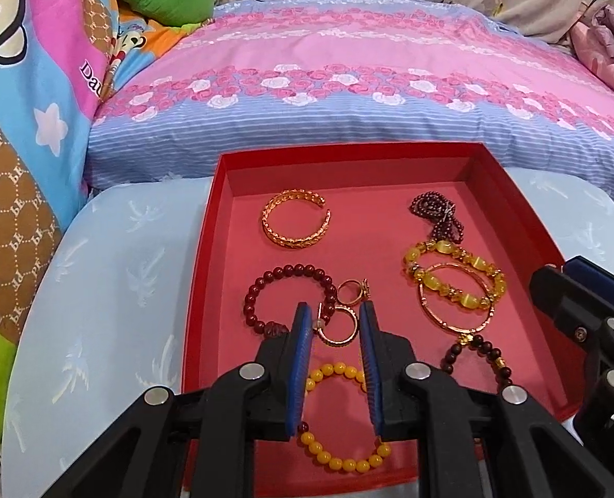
- viewer distance to pixel (216, 149): 325 mm
- pixel (142, 72) farther than pixel (483, 344) by: 255 mm
- pixel (373, 241) distance from pixel (173, 243): 167 mm
- pixel (166, 462) depth estimate: 52 mm
- range to pixel (454, 173): 277 mm
- depth to pixel (373, 241): 247 mm
